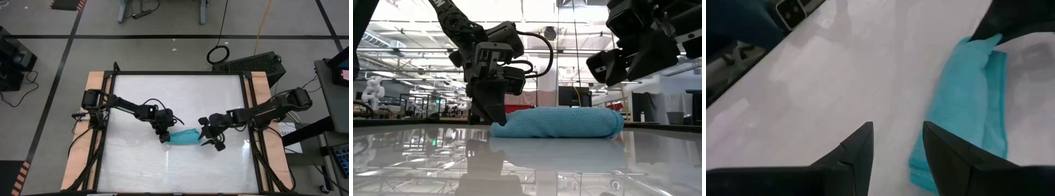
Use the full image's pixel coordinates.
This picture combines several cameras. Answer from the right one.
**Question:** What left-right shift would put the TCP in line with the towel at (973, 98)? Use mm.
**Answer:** right 83

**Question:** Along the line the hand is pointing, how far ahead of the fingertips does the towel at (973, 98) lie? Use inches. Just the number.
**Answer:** 2.7

